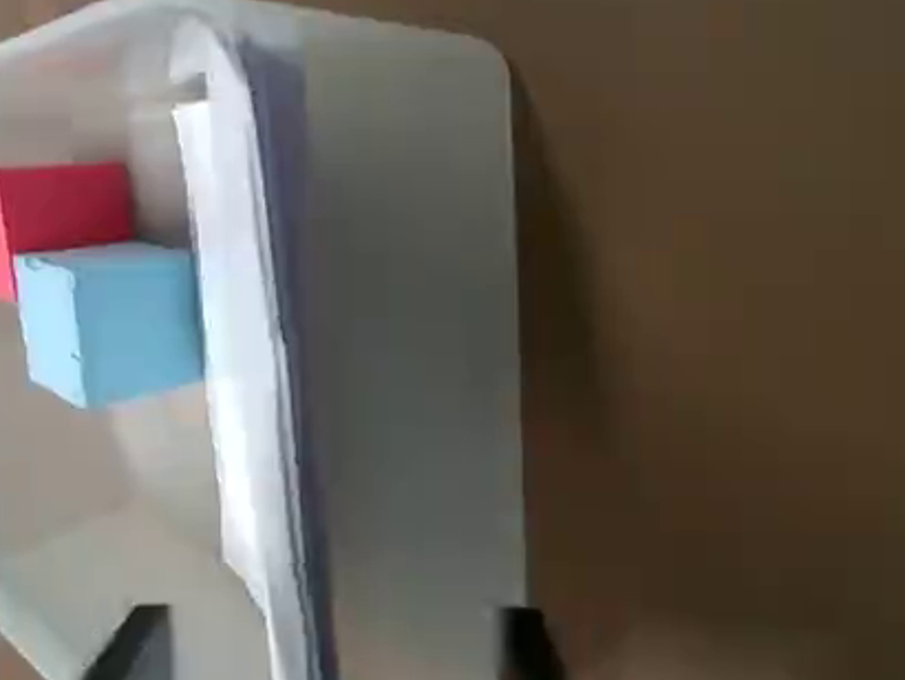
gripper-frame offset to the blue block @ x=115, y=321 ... 0.107 m left; 0.042 m up; 0.207 m forward
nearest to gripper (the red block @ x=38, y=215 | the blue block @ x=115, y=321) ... The blue block
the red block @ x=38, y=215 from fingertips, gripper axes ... 0.153 m left; 0.088 m up; 0.244 m forward
